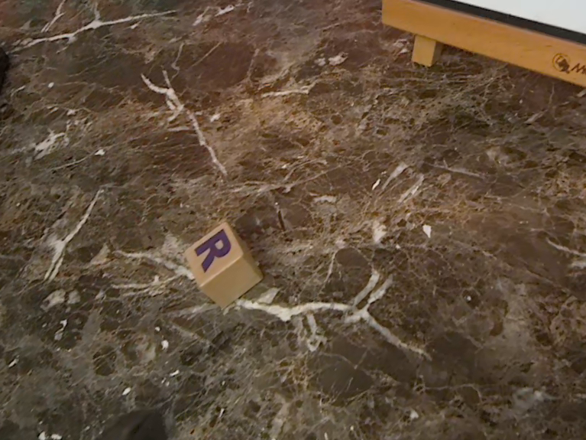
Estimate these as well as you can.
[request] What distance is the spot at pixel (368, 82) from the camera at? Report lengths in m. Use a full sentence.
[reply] Looking through the camera, the spot at pixel (368, 82) is about 0.396 m away.
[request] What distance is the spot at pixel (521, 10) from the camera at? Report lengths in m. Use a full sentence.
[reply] Looking through the camera, the spot at pixel (521, 10) is about 0.293 m away.
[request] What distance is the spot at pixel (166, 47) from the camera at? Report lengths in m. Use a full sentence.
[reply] Looking through the camera, the spot at pixel (166, 47) is about 0.526 m away.
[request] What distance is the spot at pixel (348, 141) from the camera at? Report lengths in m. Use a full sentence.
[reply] Looking through the camera, the spot at pixel (348, 141) is about 0.373 m away.
